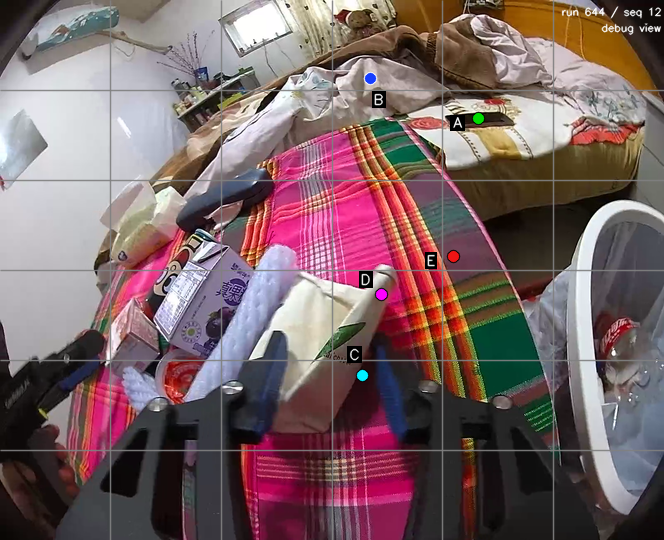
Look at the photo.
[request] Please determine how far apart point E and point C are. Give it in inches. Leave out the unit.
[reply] 3.5
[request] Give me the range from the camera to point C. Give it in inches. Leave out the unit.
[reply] 4.9
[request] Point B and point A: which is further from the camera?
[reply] point B
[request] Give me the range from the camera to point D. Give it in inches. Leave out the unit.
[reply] 4.2
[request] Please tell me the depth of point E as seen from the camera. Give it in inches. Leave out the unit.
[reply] 5.6
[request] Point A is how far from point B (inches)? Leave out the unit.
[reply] 10.9
